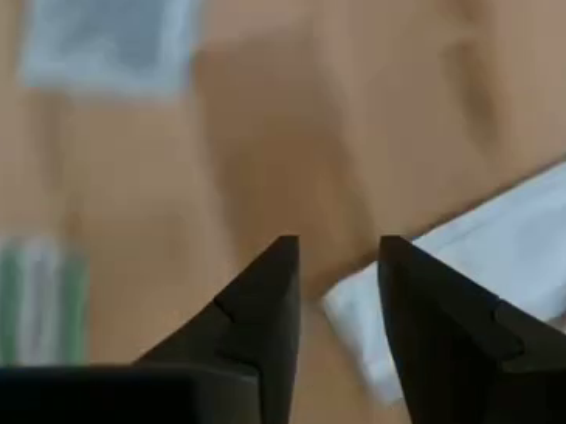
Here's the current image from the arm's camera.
> To close the gap between the green strip at (34, 302) and the white packet at (490, 269) by moving only the white packet at (490, 269), which way should the arm slide it in the image, right or left?
Left.
> Suppose a calibration error shifted a marker from the white packet at (490, 269) to the green strip at (34, 302). In which direction is the shift, left or right?
Left.
